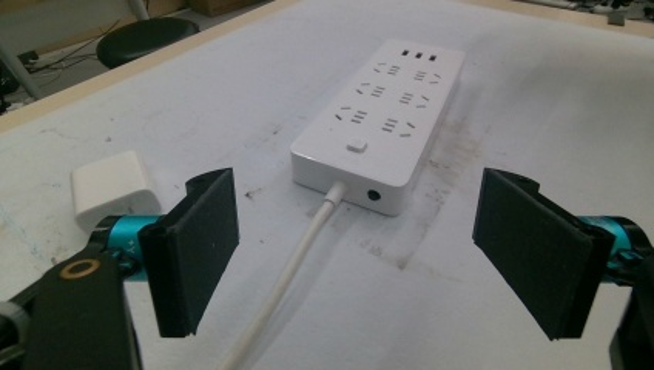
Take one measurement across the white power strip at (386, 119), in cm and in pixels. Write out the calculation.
True size ≈ 8.5 cm
Edges: (336, 100), (432, 138)
Size in pixels = √((432 - 336)² + (138 - 100)²) = 103 px
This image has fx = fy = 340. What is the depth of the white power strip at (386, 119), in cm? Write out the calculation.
Distance = focal length · true size / size in pixels = 340 · 8.5 / 103 = 28.1 cm
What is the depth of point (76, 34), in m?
1.50
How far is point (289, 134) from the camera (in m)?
0.30
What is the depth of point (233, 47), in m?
0.43
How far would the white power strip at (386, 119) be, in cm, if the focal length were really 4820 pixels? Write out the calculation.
Distance = focal length · true size / size in pixels = 4820 · 8.5 / 103 = 397.8 cm
